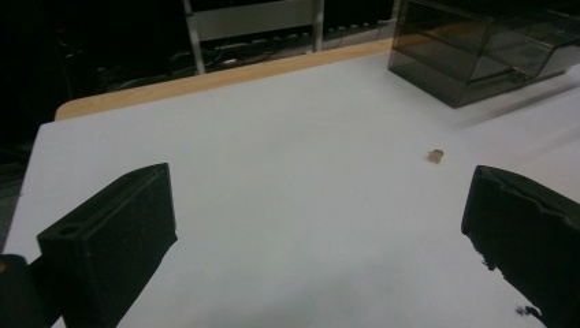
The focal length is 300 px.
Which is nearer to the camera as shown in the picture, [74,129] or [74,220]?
[74,220]

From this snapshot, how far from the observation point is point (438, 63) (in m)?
0.37

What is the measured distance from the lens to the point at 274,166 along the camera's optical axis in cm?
30.2

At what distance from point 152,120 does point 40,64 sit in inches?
47.34

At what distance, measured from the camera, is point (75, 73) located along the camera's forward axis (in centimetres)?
141.4

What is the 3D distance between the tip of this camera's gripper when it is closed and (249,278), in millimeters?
131

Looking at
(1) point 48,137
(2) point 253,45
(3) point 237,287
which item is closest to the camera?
(3) point 237,287

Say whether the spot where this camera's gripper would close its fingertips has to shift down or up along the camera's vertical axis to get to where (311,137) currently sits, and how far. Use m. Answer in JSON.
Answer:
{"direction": "up", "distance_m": 0.038}

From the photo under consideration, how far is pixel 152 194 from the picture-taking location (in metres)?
0.08

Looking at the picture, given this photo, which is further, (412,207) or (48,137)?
(48,137)

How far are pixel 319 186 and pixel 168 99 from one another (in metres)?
0.26

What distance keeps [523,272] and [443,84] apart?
1.181ft

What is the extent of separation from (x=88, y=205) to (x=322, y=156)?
0.26m

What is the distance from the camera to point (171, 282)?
0.696 feet

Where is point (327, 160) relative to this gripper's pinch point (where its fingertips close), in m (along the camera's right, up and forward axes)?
(0.029, 0.011, 0.193)

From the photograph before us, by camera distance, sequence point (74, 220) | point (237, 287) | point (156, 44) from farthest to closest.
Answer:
point (156, 44) > point (237, 287) > point (74, 220)

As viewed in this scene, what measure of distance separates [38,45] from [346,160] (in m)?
1.40

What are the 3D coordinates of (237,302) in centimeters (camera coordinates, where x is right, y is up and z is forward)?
(-3.6, -9.4, 20.1)

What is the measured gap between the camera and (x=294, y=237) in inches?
9.41

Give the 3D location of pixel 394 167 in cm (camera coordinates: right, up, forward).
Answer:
(10.5, -0.3, 29.8)

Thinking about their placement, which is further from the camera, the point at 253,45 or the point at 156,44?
the point at 253,45

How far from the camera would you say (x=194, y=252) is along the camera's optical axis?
23.0cm

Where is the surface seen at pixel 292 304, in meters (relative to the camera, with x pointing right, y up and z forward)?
(0.001, -0.094, 0.200)

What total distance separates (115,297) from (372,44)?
24.59 inches

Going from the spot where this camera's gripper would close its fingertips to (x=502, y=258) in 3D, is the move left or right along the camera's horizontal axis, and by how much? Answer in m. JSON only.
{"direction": "right", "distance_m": 0.045}

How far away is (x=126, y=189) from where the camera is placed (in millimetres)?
73

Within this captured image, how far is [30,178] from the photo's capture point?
0.30 m
